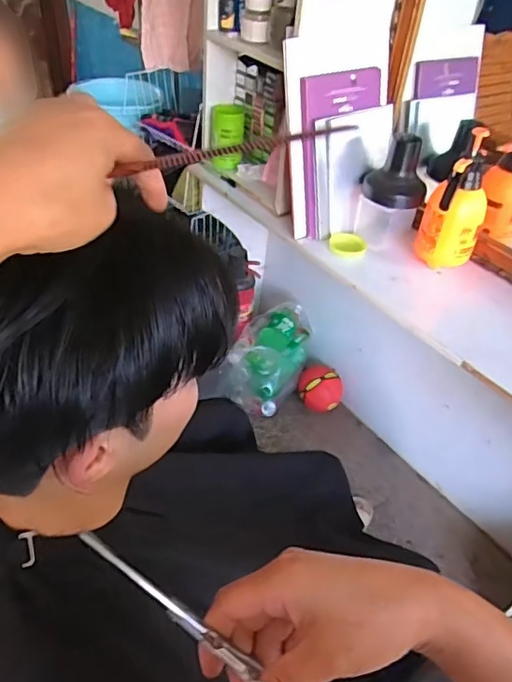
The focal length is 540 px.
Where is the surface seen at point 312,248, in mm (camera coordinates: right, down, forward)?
(138, -225, 1310)

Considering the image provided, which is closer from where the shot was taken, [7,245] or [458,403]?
[7,245]

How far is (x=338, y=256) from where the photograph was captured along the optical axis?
1.285 meters

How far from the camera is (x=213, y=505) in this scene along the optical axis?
2.715 ft

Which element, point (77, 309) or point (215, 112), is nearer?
point (77, 309)

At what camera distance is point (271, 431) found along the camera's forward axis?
1825 millimetres

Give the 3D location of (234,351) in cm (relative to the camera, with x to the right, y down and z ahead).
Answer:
(-7.2, 3.5, 175.3)

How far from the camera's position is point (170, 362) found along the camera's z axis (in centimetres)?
33.5

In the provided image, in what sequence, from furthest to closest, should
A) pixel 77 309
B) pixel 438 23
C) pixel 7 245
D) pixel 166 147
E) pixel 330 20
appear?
pixel 166 147
pixel 438 23
pixel 330 20
pixel 77 309
pixel 7 245

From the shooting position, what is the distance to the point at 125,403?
313mm

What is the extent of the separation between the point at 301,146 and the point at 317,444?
0.973 meters

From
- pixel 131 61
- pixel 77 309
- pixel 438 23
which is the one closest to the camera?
pixel 77 309

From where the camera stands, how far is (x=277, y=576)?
28.5 cm

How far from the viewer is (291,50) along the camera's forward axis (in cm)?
114.8

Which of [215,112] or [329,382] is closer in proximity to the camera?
[215,112]

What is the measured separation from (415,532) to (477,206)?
3.025ft

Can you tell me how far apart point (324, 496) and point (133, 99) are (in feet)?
4.844

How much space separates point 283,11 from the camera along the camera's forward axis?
1239mm

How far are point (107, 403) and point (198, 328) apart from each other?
0.076 meters

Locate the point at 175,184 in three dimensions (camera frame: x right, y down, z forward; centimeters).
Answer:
(-25.7, -49.7, 170.5)

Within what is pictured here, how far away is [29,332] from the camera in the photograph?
0.272 meters

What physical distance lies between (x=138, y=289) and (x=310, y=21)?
1075mm

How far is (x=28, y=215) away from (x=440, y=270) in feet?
3.928
